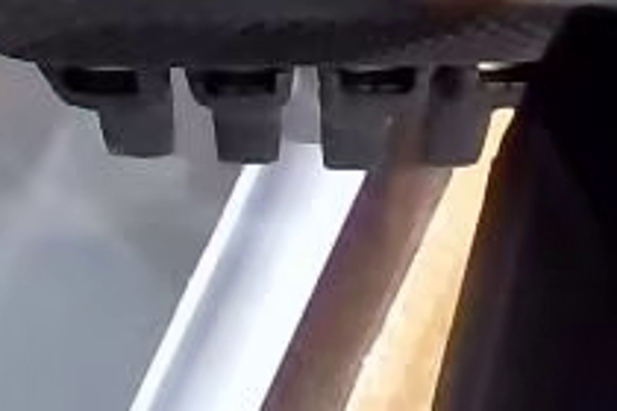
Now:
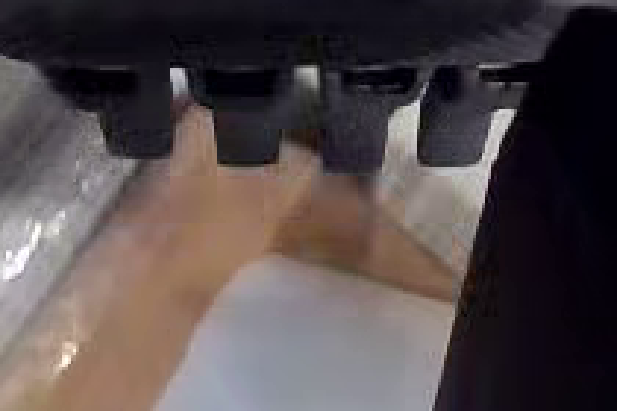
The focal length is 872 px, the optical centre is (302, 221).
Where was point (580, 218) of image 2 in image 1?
on the gripper
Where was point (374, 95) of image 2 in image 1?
on the gripper
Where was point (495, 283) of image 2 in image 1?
on the gripper
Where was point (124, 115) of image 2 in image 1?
on the gripper
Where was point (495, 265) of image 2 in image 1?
on the gripper
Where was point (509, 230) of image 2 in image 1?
on the gripper
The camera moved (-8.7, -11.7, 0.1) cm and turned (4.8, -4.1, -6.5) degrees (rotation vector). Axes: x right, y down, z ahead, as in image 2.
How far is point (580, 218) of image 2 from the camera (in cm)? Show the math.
Same point in image 1: it moves with the camera, so can't triangulate
Depth ≈ 5.0 cm
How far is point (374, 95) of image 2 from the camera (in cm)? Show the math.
Same point in image 1: it moves with the camera, so can't triangulate
Depth ≈ 11.6 cm
